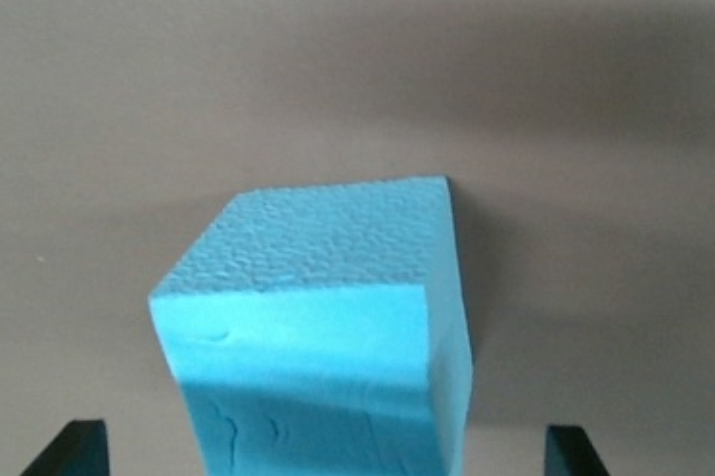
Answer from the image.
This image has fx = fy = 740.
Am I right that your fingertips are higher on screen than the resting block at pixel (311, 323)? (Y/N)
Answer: N
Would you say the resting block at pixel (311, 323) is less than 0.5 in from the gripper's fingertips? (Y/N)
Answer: N
